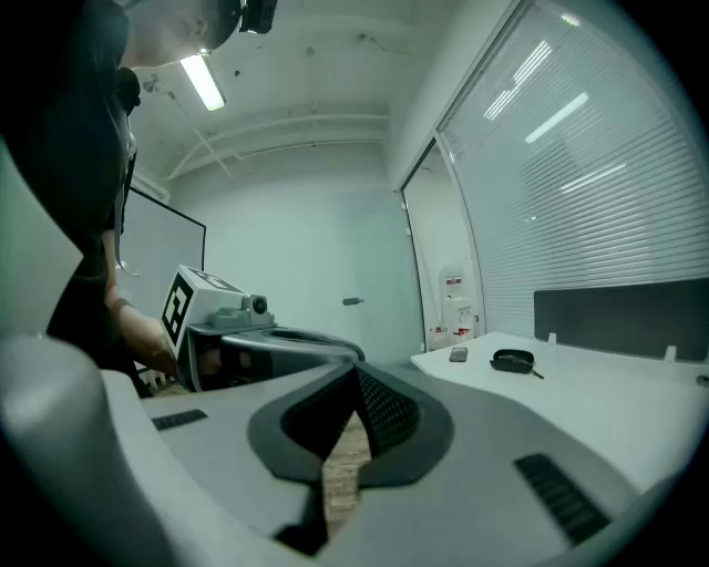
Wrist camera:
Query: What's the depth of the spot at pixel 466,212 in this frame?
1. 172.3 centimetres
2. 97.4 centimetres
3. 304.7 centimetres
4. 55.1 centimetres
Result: 2
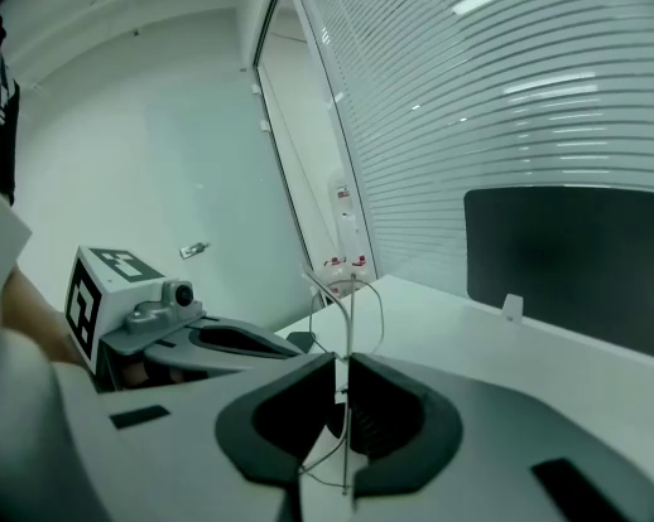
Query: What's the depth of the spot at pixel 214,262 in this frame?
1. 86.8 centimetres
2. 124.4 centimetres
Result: 2
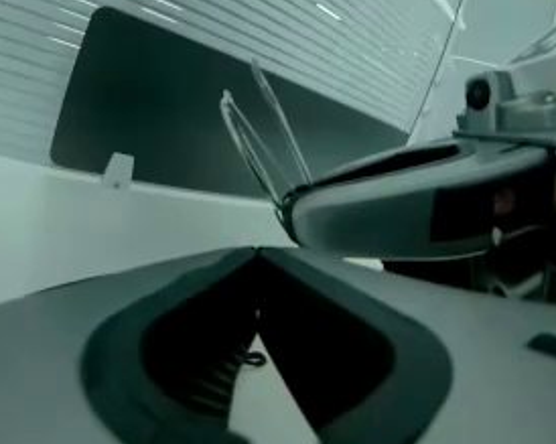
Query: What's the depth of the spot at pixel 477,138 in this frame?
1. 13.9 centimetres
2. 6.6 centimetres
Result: 1
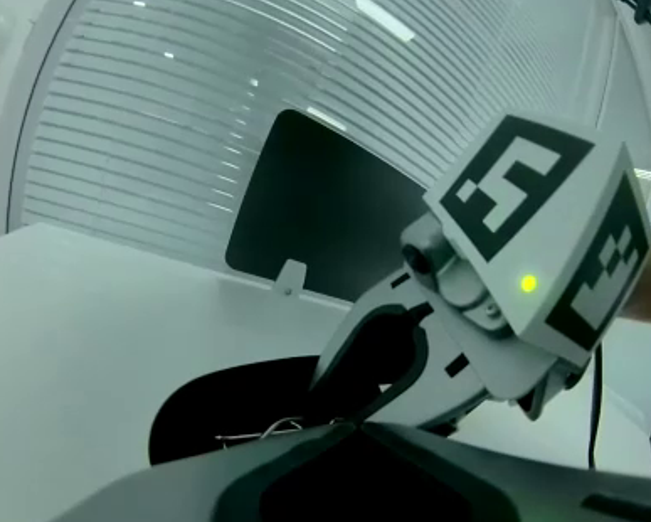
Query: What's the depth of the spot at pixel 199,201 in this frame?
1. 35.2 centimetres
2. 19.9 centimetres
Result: 1
